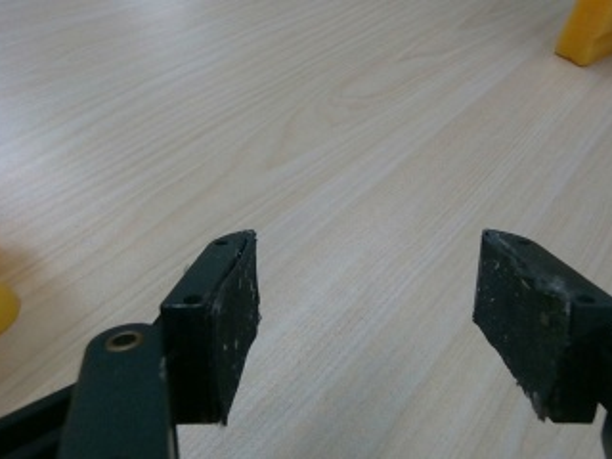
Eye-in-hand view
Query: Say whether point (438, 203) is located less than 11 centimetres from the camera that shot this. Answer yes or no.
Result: no
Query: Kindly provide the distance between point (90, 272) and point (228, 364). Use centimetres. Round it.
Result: 14 centimetres
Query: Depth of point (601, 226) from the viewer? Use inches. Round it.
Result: 8 inches
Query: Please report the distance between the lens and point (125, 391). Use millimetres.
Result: 58 millimetres
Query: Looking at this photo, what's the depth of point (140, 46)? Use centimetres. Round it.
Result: 33 centimetres
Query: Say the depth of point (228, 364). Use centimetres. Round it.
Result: 8 centimetres
